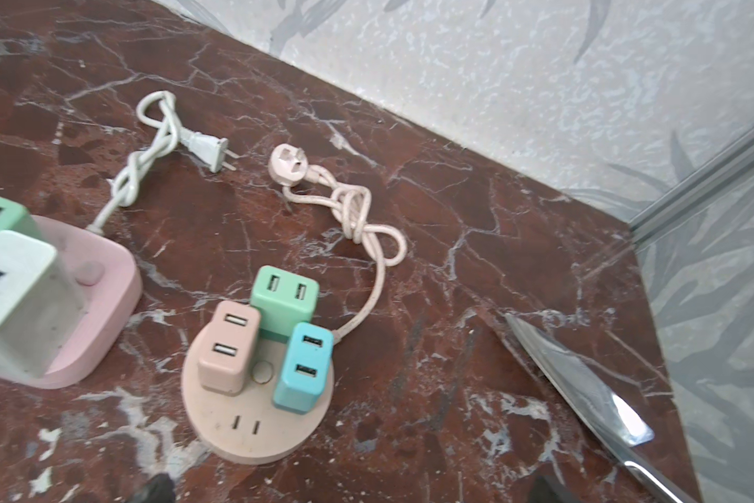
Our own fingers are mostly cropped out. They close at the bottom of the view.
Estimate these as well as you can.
What's the offset between my fingertips and the white plug at 8,306, per axis of my own frame?
(a) right: 16.0cm / up: 0.4cm / forward: 8.8cm
(b) left: 16.0cm / up: 0.4cm / forward: 8.8cm
b
How far are the pincers' tips from the beige plug at 225,348?
(a) 8.8cm
(b) 12.7cm
(c) 18.4cm
(d) 6.1cm
b
For this image, determine the depth of the beige round block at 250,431.
(a) 13.6cm
(b) 22.4cm
(c) 8.3cm
(d) 36.7cm
b
In 3D, how far are the fingertips from the green plug at 285,293?
(a) 4.7cm
(b) 25.1cm
(c) 14.4cm
(d) 8.2cm
c
Gripper needs to go left or right to reach the beige round block?
(a) right
(b) left
b
